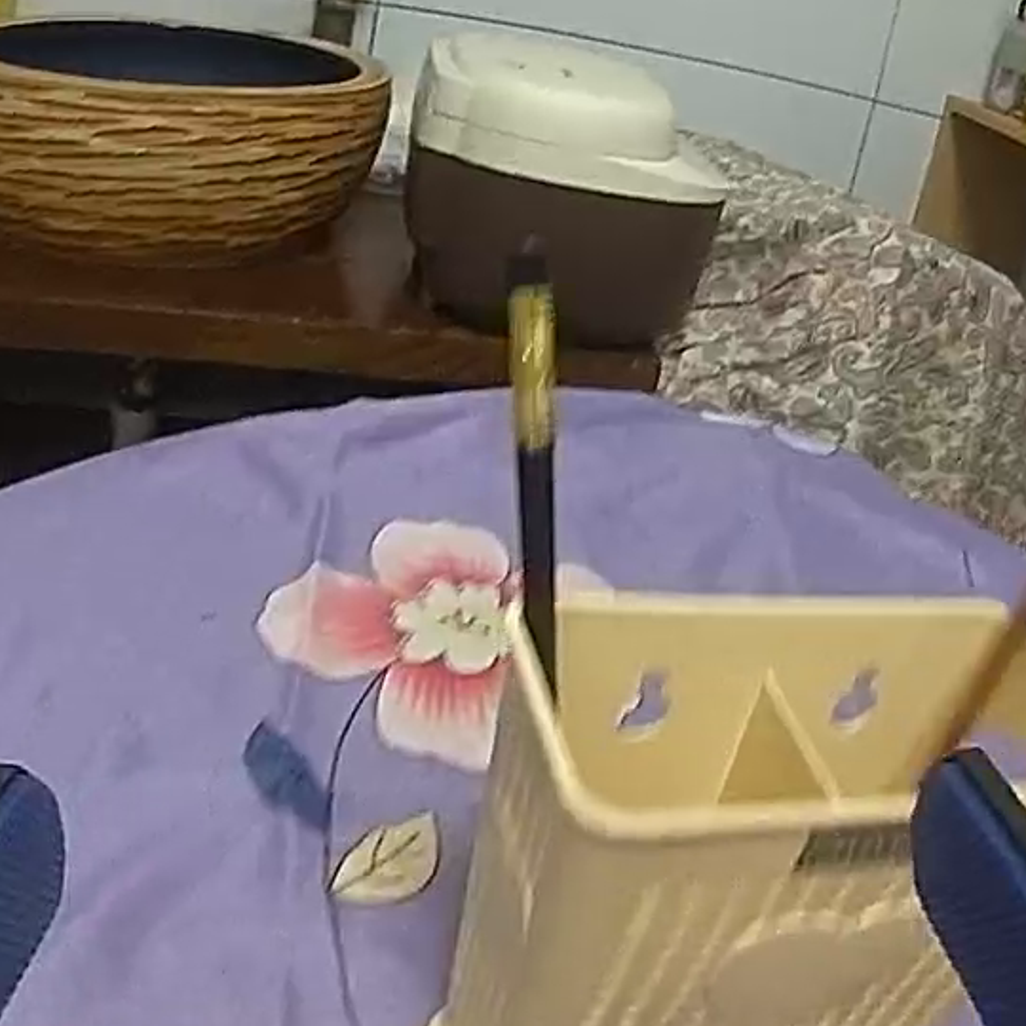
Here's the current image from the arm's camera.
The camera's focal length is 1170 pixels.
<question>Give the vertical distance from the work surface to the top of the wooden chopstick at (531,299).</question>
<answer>roughly 218 millimeters</answer>
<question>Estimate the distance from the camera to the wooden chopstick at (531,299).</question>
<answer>roughly 231 millimeters</answer>
